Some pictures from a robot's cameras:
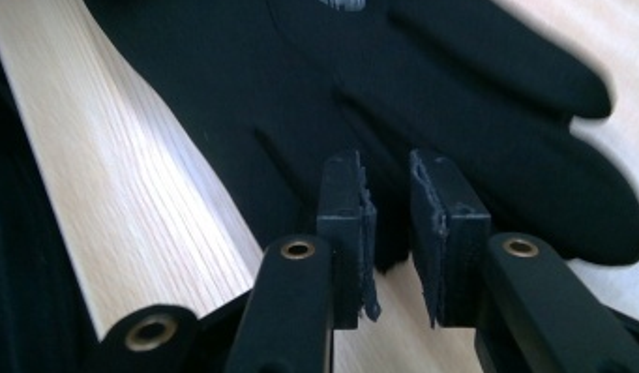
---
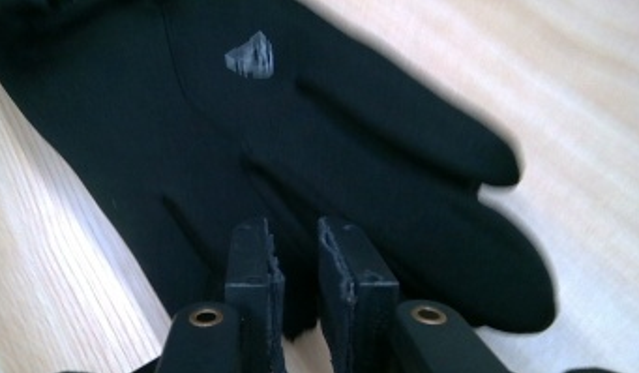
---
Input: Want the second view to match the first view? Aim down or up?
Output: down
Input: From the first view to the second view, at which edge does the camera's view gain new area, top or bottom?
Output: top
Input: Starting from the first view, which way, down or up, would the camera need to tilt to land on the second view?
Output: up
